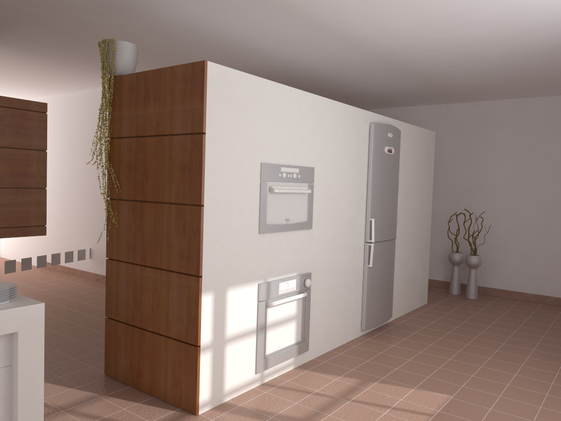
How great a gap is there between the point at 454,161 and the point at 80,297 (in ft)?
16.3

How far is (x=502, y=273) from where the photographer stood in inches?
243

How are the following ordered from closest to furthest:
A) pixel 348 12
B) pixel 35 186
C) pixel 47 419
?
pixel 47 419 < pixel 348 12 < pixel 35 186

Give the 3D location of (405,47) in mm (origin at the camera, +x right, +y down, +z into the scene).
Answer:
(1029, -1346, 4012)

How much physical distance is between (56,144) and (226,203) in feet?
16.4

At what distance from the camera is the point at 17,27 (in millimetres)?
3822

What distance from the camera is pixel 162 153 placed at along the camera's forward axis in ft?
9.50

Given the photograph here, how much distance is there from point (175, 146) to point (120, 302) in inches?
44.2

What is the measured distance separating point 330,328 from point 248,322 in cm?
106

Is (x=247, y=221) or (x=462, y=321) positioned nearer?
(x=247, y=221)

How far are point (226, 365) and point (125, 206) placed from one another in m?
1.19

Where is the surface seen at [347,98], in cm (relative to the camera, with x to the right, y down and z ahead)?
(88, -148, 643)

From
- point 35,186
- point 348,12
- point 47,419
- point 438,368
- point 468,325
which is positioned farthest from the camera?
point 468,325

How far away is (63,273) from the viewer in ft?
22.3

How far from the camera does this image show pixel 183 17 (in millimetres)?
3468

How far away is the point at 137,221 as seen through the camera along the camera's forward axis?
3.05 meters

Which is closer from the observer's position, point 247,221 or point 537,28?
point 247,221

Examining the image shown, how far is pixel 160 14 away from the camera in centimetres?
341

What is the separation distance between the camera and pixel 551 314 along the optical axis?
5355 millimetres

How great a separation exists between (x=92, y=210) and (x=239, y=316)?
407 centimetres

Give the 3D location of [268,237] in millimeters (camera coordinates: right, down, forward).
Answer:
(-78, 176, 3211)

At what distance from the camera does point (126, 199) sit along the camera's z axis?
3.15 meters

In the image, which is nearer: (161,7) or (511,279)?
(161,7)
